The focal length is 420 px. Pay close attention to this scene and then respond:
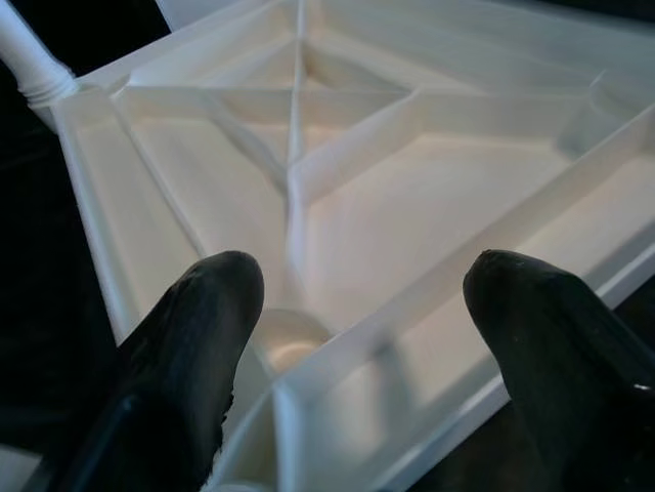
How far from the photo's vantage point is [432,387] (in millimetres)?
133

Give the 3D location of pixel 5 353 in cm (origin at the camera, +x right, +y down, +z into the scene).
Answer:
(-19.0, 6.4, 24.2)

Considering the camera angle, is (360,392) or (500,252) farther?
(360,392)

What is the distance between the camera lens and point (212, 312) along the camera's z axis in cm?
7.3

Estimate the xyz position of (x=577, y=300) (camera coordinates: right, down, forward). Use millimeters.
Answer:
(40, 9, 68)

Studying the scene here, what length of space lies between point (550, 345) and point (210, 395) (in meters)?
0.057

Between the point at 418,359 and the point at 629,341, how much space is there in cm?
8.3

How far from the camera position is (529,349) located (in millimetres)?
78

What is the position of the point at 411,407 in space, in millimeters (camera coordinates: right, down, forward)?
(25, 52, 132)

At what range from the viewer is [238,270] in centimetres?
8.9

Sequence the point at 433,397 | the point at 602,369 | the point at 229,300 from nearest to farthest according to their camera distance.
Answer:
the point at 602,369, the point at 229,300, the point at 433,397

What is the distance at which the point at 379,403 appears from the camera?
5.31 inches

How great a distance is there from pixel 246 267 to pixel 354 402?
6.8 centimetres

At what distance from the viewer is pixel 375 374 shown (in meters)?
0.140

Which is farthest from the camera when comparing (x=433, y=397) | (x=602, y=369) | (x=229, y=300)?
(x=433, y=397)

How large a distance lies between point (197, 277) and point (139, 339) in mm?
16

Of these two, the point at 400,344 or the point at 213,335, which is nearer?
the point at 213,335

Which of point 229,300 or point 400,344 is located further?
point 400,344

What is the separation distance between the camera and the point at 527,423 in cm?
7.9

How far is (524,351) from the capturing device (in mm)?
79

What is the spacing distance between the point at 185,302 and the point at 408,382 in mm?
90

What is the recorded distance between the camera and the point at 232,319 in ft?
0.264
